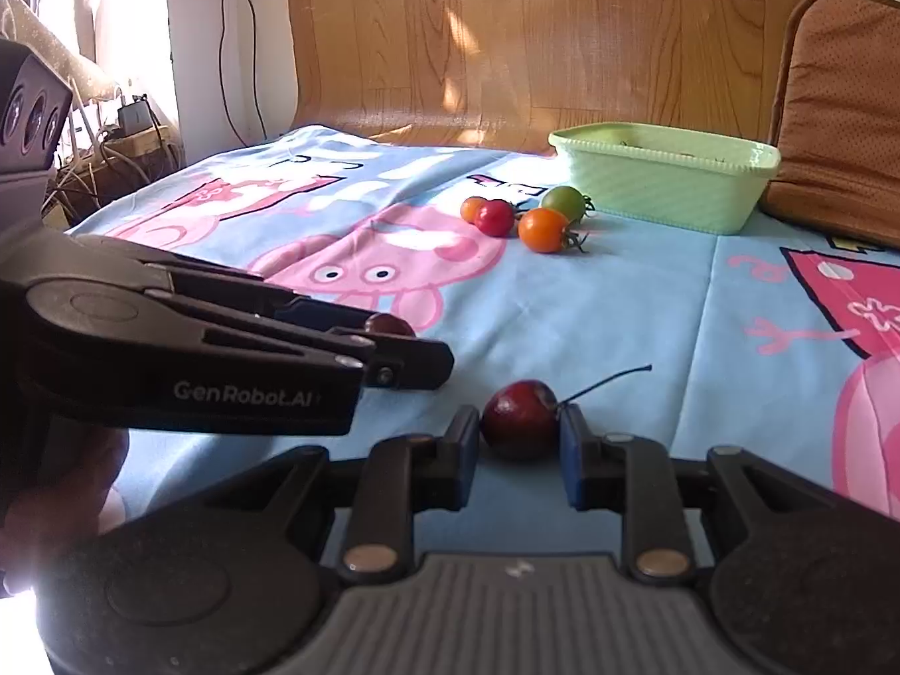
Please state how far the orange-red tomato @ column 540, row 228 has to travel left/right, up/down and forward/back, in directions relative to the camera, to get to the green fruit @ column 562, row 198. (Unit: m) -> 0.016m to the right / 0.025m up / 0.034m forward.
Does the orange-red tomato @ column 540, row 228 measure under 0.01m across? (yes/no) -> No.
